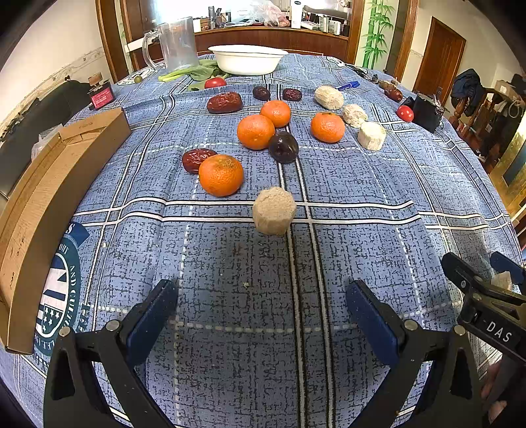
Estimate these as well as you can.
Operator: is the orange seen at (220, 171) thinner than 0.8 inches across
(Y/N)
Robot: N
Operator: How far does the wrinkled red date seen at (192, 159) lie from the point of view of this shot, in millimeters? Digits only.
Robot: 151
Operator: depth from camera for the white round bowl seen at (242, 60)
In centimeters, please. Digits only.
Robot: 26.2
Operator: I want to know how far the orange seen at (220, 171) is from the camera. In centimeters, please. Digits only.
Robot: 13.1
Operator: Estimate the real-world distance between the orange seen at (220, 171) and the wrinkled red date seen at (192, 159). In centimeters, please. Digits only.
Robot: 3.8
